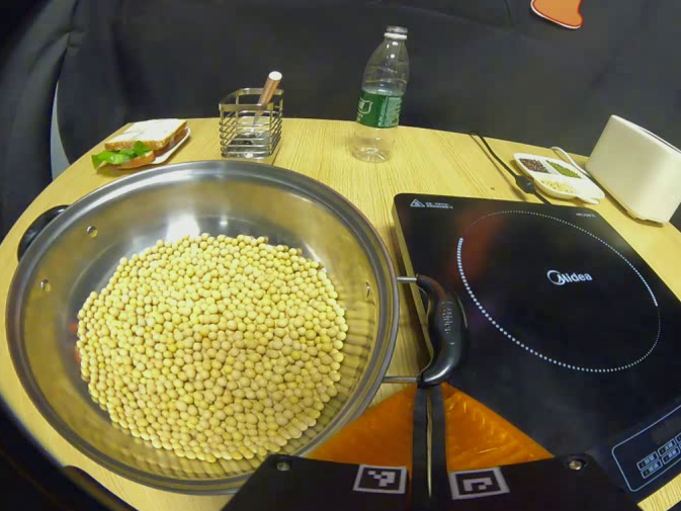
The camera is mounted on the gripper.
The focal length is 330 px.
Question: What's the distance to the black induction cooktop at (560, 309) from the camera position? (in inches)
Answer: About 7.5in from the camera.

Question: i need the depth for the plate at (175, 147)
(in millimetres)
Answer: I'd say 432mm.

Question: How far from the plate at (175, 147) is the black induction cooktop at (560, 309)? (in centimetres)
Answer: That's roughly 53.7cm.

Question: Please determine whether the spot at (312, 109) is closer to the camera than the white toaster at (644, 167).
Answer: no

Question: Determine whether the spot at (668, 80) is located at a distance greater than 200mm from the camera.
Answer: yes

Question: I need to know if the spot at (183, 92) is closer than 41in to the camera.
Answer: yes

